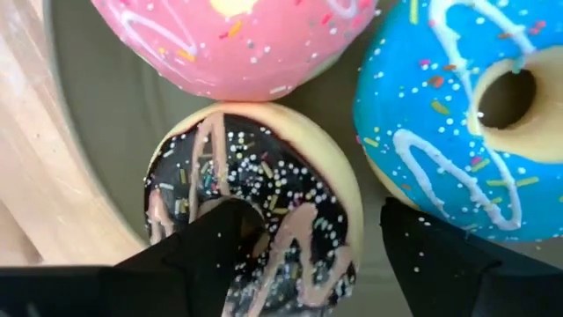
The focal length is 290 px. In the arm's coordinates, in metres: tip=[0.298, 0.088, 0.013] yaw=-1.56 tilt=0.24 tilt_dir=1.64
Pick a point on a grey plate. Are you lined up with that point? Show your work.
Grey plate: at (98, 124)
Spot straight below the gripper: (310, 208)
Offset right in the image ≈ -0.103 m
Offset up in the image ≈ 0.024 m
Image right, in the arm's axes = (cos(yaw), sin(yaw)) = (cos(-1.56), sin(-1.56)) = (0.011, -1.000)
Image up, in the arm's axes = (-sin(yaw), cos(yaw)) = (1.000, 0.011)
Move = offset right · image right + offset up · image up = -0.103 · (0.011, -1.000) + 0.024 · (1.000, 0.011) = (0.023, 0.103) m
Goal = tip + move = (0.298, 0.088) + (0.023, 0.103) = (0.321, 0.191) m
Distance to move = √(0.023² + 0.103²) = 0.106 m
Lined up (within 0.02 m)? 0.106 ≥ 0.02, so no
